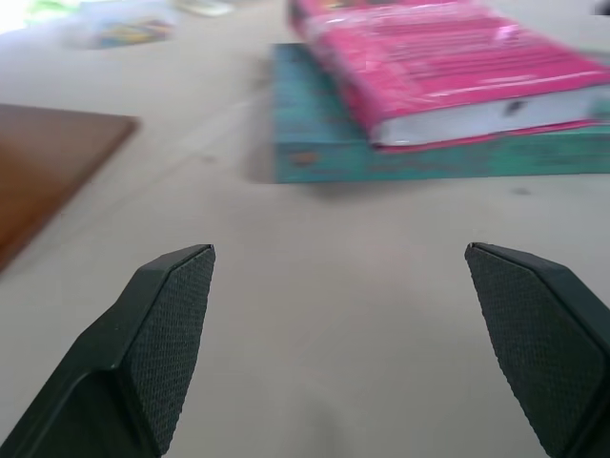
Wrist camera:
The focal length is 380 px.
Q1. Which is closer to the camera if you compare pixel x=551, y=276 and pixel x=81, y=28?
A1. Pixel x=551, y=276

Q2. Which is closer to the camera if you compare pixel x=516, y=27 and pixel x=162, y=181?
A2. Pixel x=162, y=181

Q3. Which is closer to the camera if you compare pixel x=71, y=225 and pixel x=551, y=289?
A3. Pixel x=551, y=289

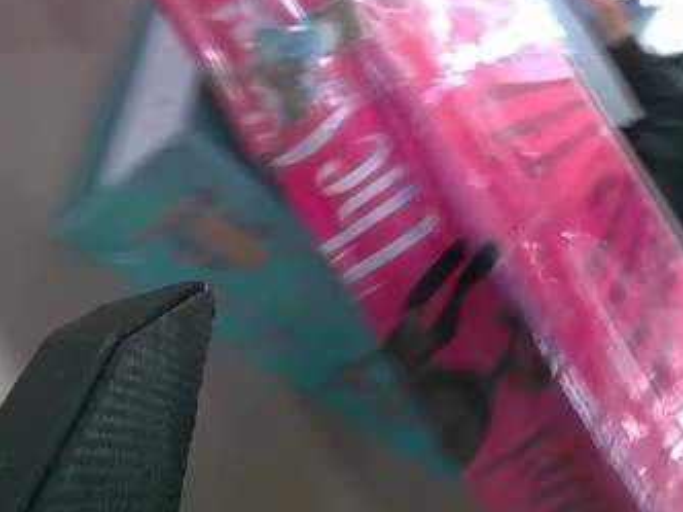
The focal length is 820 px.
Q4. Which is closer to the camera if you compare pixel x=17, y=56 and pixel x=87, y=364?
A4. Pixel x=87, y=364

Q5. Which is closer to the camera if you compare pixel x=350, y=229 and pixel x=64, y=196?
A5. Pixel x=350, y=229

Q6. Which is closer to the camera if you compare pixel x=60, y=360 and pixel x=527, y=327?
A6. Pixel x=60, y=360

